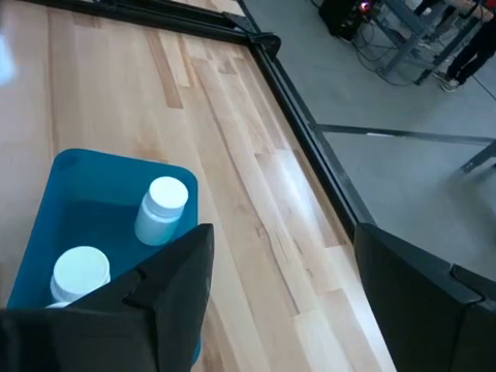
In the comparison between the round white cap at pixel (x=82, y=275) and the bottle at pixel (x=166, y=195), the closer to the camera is the round white cap.
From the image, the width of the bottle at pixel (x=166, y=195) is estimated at 3.7 cm.
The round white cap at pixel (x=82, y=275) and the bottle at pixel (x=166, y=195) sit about 9.5 cm from each other.
